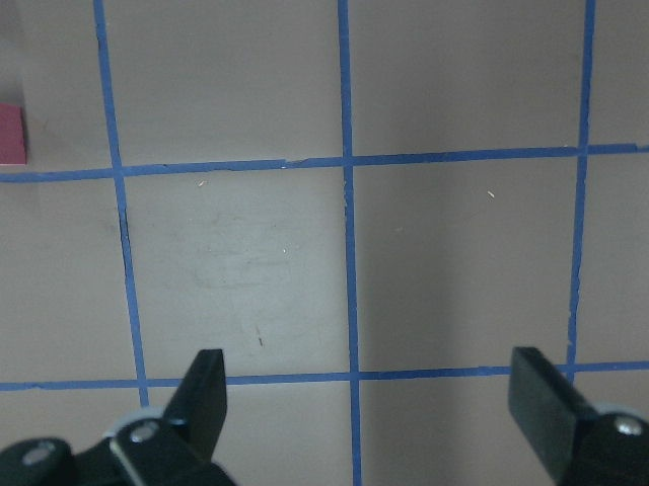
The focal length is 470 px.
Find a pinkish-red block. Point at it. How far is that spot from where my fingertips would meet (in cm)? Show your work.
Where the fingertips would meet: at (367, 356), depth ≈ 15.9 cm
Pinkish-red block: at (12, 141), depth ≈ 47.0 cm
Forward = object depth − fingertip depth = 47.0 − 15.9 = 31.1 cm
Right of the fingertips ≈ -33.0 cm
Down from the fingertips ≈ -13.9 cm
Straight-line distance = √(forward² + right² + down²) = √(31.1² + (-33.0)² + (-13.9)²) = 47.4 cm
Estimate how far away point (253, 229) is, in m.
0.50
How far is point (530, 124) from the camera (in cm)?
47.7
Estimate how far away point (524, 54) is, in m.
0.47
